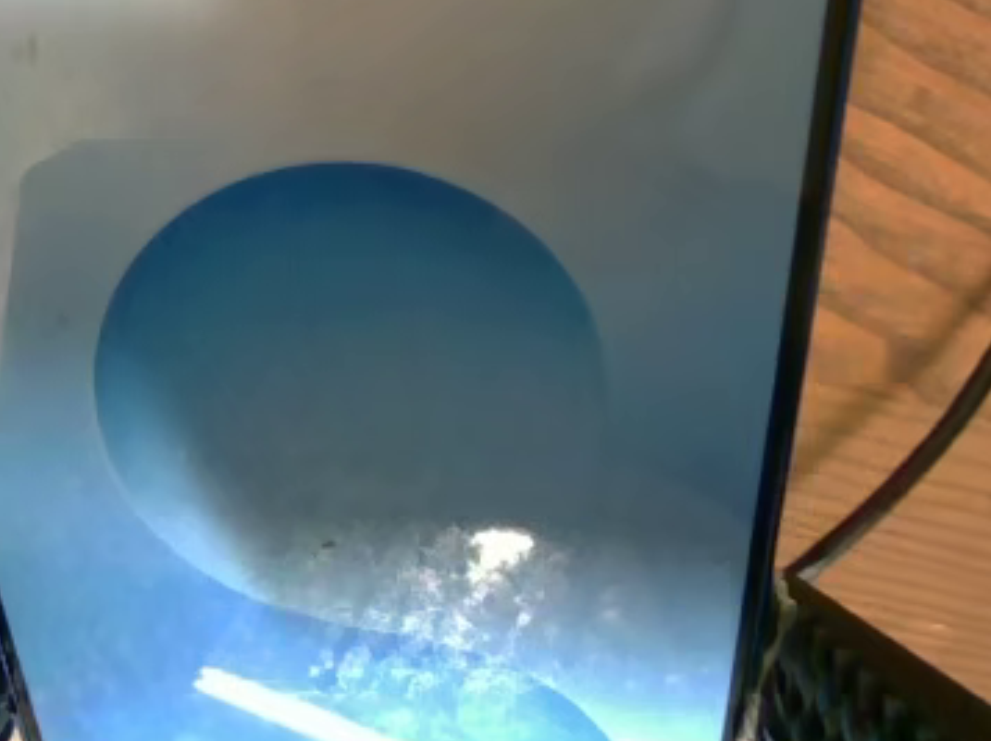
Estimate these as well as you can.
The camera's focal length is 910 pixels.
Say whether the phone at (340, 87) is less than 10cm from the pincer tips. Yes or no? yes
